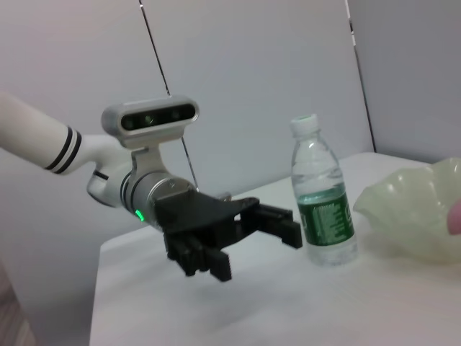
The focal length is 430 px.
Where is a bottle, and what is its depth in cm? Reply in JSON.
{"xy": [318, 180], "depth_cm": 49.6}
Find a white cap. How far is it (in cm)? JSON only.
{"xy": [305, 125], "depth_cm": 48.7}
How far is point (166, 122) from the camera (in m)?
0.42
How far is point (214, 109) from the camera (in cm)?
87.9
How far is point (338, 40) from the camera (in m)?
0.90
